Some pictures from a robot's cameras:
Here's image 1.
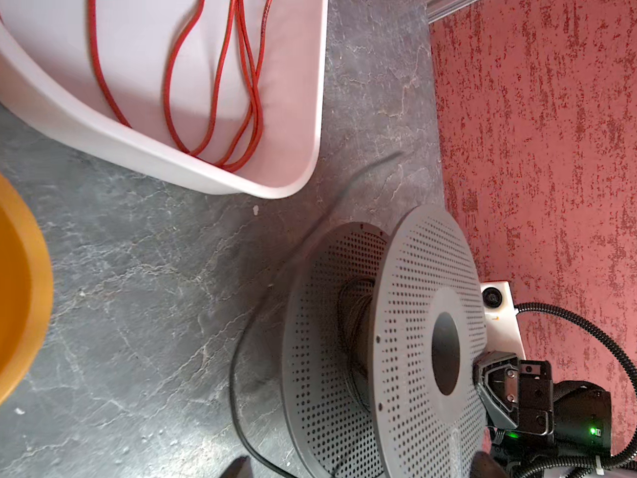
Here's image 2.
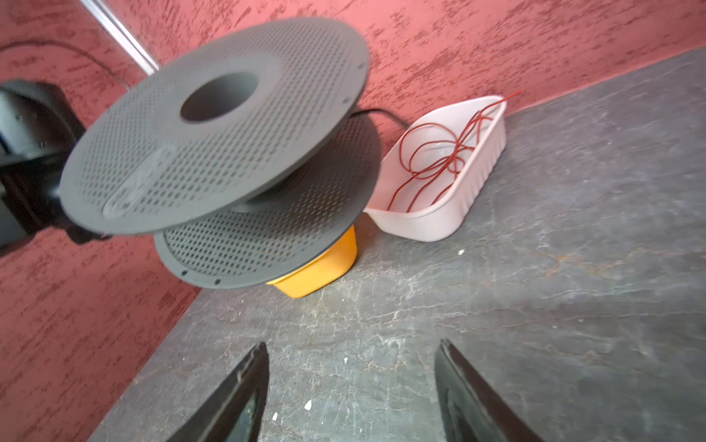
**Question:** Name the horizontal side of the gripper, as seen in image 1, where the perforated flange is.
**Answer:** right

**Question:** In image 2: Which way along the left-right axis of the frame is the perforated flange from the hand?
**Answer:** left

